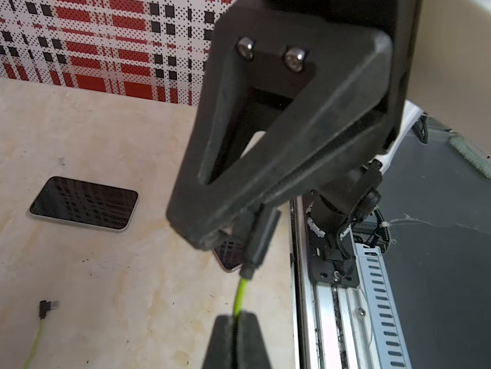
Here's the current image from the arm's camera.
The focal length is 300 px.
(1) Is the phone near x=85, y=203's width bigger than 4.9 cm?
Solution: Yes
(2) real length of the phone near x=85, y=203? Round it.
Solution: 15 cm
